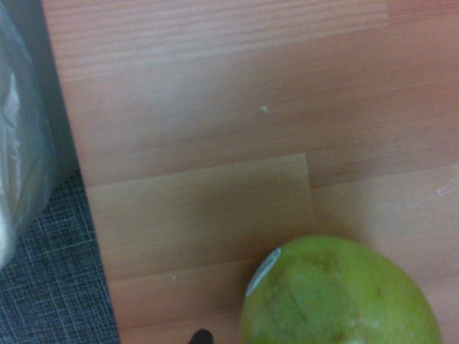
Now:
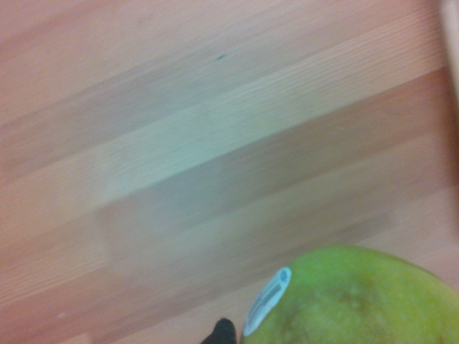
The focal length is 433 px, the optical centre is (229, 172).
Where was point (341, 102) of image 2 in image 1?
out of view
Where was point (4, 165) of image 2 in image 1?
out of view
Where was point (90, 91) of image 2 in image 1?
out of view
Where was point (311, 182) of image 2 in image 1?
out of view
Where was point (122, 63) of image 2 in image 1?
out of view
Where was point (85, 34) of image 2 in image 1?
out of view
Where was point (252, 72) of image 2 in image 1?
out of view
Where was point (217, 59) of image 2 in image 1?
out of view
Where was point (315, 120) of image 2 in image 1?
out of view
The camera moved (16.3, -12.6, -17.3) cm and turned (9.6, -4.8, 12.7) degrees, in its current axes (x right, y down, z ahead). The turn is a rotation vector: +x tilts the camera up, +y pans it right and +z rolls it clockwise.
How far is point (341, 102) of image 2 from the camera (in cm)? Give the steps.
Same point in image 1: out of view, so can't triangulate
Estimated depth ≈ 28.2 cm
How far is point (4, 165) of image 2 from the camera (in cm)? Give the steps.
Same point in image 1: out of view, so can't triangulate
Estimated depth ≈ 29.4 cm
